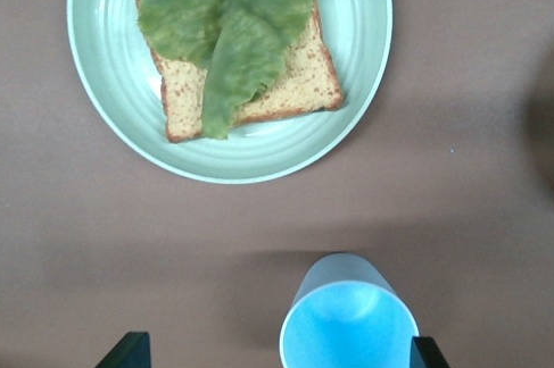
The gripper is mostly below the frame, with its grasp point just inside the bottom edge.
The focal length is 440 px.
| fingertip plane to the sky-blue cup at column 348, row 333 | 0.146 metres. |
| the sky-blue cup at column 348, row 333 lateral position vs fingertips | 0.039 metres right. |
